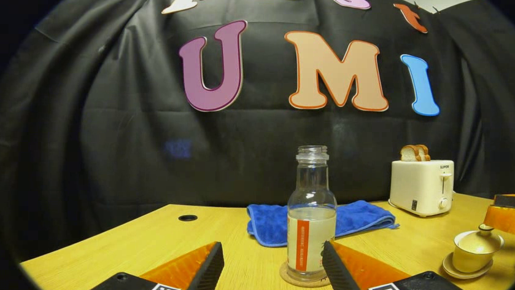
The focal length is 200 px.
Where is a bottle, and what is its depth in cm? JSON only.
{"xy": [312, 215], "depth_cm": 19.4}
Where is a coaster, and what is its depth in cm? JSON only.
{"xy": [290, 279], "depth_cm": 20.5}
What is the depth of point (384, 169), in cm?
56.5
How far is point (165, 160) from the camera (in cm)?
57.6
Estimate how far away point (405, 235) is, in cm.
30.2
